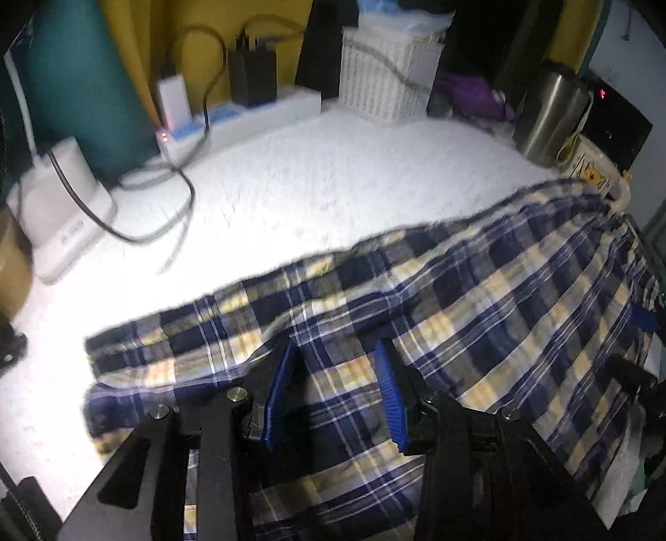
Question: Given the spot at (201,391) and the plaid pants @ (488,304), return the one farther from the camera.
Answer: The more distant is the plaid pants @ (488,304).

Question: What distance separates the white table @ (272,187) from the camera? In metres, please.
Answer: 0.194 metres, roughly.

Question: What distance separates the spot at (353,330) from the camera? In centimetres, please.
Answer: The spot at (353,330) sits about 12.0 centimetres away.

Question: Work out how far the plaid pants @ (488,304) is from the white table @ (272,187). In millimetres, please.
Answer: That's roughly 169 millimetres.

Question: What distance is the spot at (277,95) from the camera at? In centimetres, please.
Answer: The spot at (277,95) sits about 25.4 centimetres away.

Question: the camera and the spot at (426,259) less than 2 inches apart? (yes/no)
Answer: No

